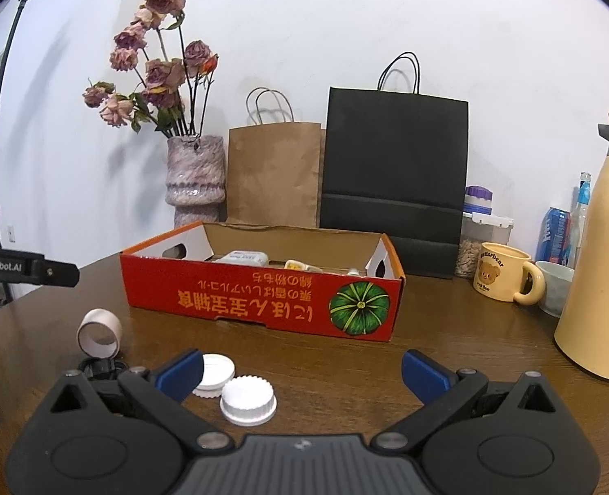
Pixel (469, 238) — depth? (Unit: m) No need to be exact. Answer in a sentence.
Looking through the camera, pixel (469, 238) is about 0.50 m away.
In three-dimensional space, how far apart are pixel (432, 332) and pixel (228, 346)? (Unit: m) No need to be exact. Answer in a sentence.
The real-world distance between pixel (432, 332) and pixel (228, 346) is approximately 0.23 m.
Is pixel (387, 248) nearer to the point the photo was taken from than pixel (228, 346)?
no
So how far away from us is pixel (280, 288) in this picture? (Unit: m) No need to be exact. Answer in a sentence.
Pixel (280, 288) lies at roughly 0.30 m from the camera.
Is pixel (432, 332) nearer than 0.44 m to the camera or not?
yes
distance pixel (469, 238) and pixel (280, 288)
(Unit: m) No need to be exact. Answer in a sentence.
Going straight from pixel (469, 238) to pixel (280, 288) covers 0.39 m.
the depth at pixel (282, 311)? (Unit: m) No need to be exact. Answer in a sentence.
From where the picture was taken, pixel (282, 311) is about 0.31 m away.
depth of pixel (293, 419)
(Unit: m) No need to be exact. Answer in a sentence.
Pixel (293, 419) has a depth from the camera of 0.19 m.
